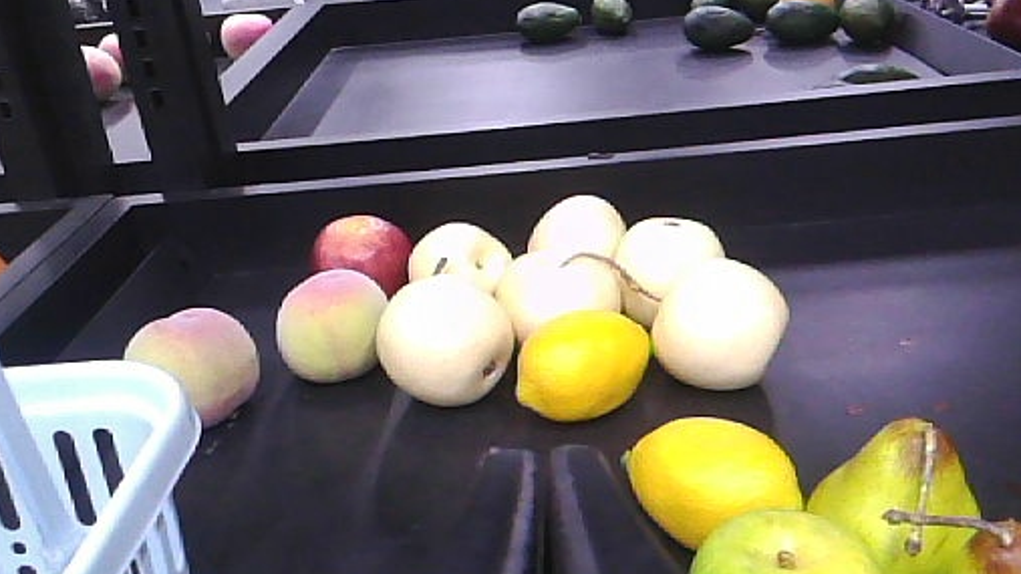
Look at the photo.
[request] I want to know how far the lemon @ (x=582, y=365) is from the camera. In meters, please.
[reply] 0.587 meters
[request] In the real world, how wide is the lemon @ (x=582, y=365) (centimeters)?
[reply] 7.8 centimeters
